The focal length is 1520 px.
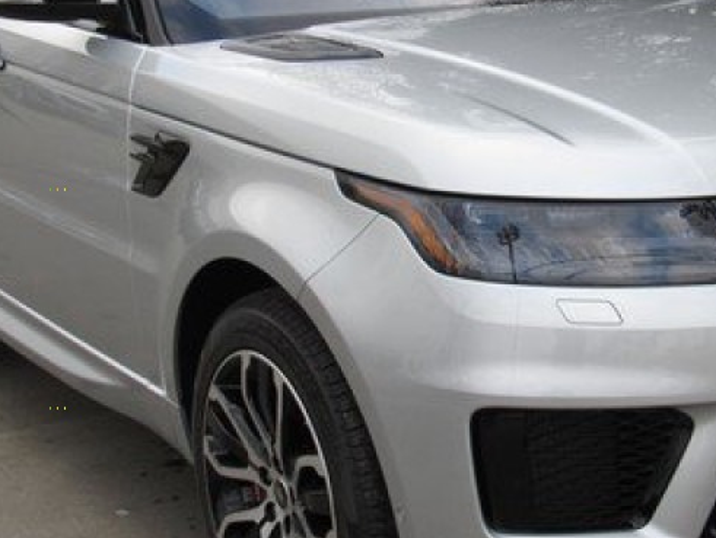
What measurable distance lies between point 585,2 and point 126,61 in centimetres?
113

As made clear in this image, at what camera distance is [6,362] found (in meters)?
5.52

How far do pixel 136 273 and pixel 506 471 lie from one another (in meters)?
1.21

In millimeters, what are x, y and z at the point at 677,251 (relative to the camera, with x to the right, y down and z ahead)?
(541, -29, 2546)

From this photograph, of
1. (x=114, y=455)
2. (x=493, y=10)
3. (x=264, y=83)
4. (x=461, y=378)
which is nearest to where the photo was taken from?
(x=461, y=378)

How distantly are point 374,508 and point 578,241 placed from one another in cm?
62

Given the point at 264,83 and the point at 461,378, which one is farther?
the point at 264,83

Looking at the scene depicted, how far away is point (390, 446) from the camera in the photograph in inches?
105

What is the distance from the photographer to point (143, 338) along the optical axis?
11.6 ft

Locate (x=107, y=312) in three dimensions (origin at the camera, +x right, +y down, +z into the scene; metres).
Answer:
(-0.59, 0.10, 3.69)

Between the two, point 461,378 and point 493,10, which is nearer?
point 461,378

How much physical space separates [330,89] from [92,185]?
91 cm

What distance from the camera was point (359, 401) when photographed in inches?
107

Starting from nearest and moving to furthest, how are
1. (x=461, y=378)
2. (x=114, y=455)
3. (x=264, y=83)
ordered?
1. (x=461, y=378)
2. (x=264, y=83)
3. (x=114, y=455)

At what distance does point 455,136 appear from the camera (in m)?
2.64

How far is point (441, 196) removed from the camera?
8.57ft

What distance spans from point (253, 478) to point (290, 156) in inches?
28.2

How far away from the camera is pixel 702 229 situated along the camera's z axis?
255 centimetres

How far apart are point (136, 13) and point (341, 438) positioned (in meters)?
1.27

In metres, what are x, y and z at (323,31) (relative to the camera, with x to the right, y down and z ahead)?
(-0.08, -0.54, 3.44)

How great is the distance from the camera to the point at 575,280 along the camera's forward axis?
2530 millimetres

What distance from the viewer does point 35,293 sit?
413 cm
